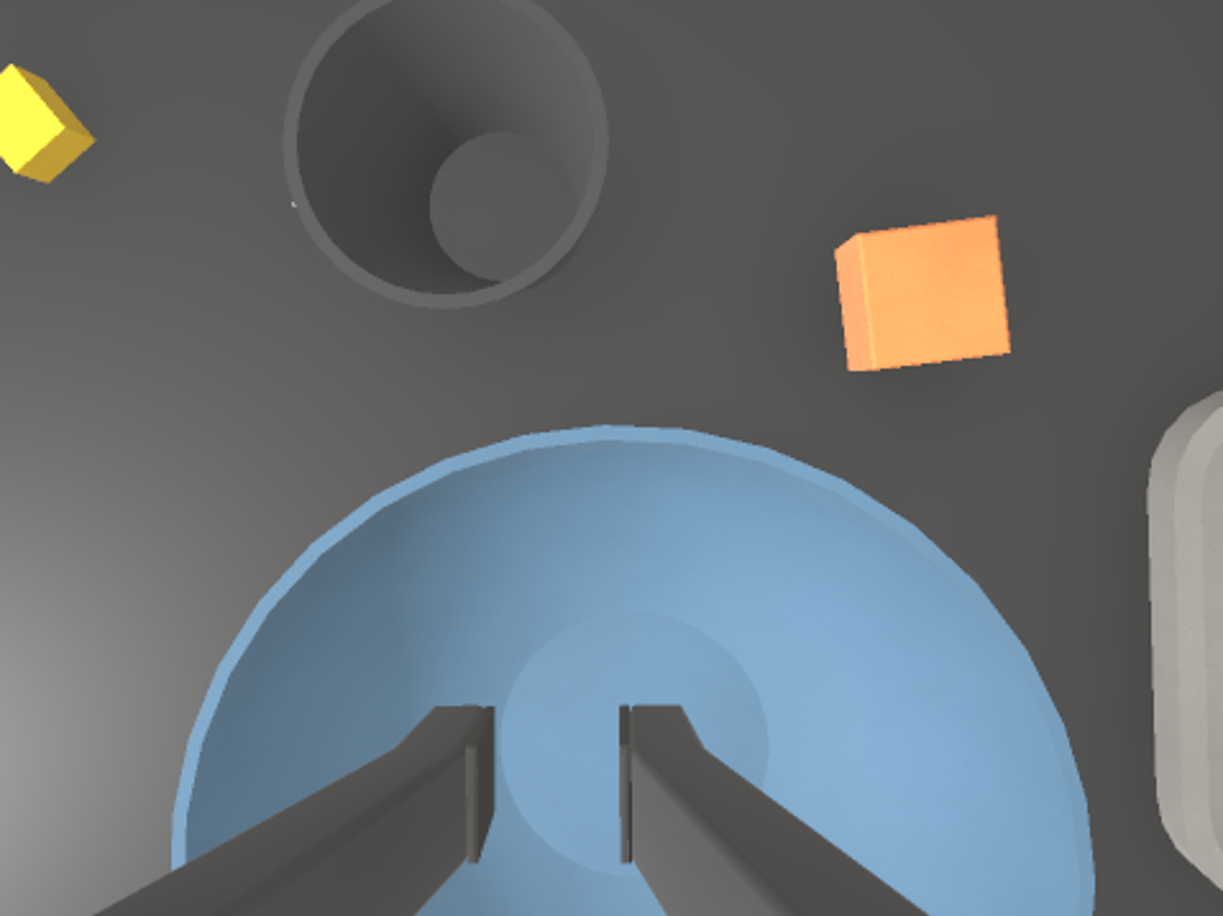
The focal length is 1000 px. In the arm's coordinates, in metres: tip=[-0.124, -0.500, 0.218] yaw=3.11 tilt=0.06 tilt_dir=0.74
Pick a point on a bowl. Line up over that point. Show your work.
Bowl: at (653, 610)
Where the gripper would land: (606, 584)
Error right in the picture ≈ 0.014 m
Error up in the picture ≈ -0.008 m
Picture right, in the arm's axes = (cos(yaw), sin(yaw)) = (cos(3.11), sin(3.11)) = (-1.000, 0.032)
Picture up, in the arm's axes = (-sin(yaw), cos(yaw)) = (-0.032, -1.000)
Move = error right × picture right + error up × picture up = 0.014 × (-1.000, 0.032) + (-0.008) × (-0.032, -1.000) = (-0.014, 0.008) m
Goal = tip + move = (-0.124, -0.500) + (-0.014, 0.008) = (-0.138, -0.492) m
Distance to move = √((-0.014)² + 0.008²) = 0.016 m
Lined up already (within 0.02 m)? 0.016 < 0.02, so yes
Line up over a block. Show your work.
Block: at (29, 124)
Where the gripper would land: (606, 584)
Error right in the picture ≈ -0.159 m
Error up in the picture ≈ 0.130 m
Picture right, in the arm's axes = (cos(yaw), sin(yaw)) = (cos(3.11), sin(3.11)) = (-1.000, 0.032)
Picture up, in the arm's axes = (-sin(yaw), cos(yaw)) = (-0.032, -1.000)
Move = error right × picture right + error up × picture up = -0.159 × (-1.000, 0.032) + 0.130 × (-0.032, -1.000) = (0.155, -0.135) m
Goal = tip + move = (-0.124, -0.500) + (0.155, -0.135) = (0.031, -0.635) m
Distance to move = √(0.155² + (-0.135)²) = 0.206 m
Lined up already (within 0.02 m)? 0.206 ≥ 0.02, so no
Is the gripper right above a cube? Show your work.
Cube: at (922, 295)
Where the gripper would land: (606, 584)
Error right in the picture ≈ 0.082 m
Error up in the picture ≈ 0.079 m
Picture right, in the arm's axes = (cos(yaw), sin(yaw)) = (cos(3.11), sin(3.11)) = (-1.000, 0.032)
Picture up, in the arm's axes = (-sin(yaw), cos(yaw)) = (-0.032, -1.000)
Move = error right × picture right + error up × picture up = 0.082 × (-1.000, 0.032) + 0.079 × (-0.032, -1.000) = (-0.085, -0.076) m
Goal = tip + move = (-0.124, -0.500) + (-0.085, -0.076) = (-0.209, -0.576) m
Distance to move = √((-0.085)² + (-0.076)²) = 0.114 m
Lined up (within 0.02 m)? 0.114 ≥ 0.02, so no
